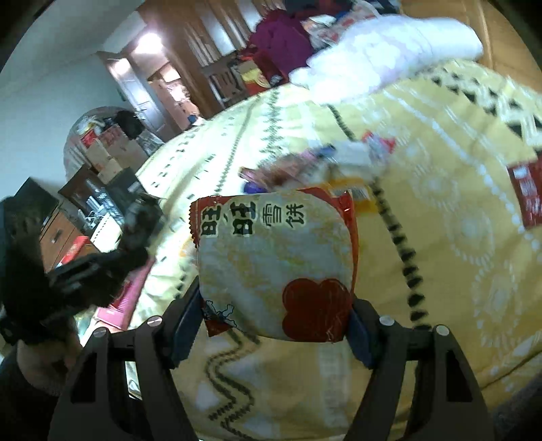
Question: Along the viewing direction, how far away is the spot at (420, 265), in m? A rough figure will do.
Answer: About 0.17 m

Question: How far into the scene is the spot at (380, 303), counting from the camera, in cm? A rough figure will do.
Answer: About 17 cm

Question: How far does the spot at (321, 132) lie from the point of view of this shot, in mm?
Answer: About 468 mm

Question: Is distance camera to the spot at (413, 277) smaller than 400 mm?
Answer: Yes

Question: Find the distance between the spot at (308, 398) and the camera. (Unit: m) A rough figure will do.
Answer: About 0.14 m

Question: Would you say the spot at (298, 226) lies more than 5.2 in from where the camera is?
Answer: No

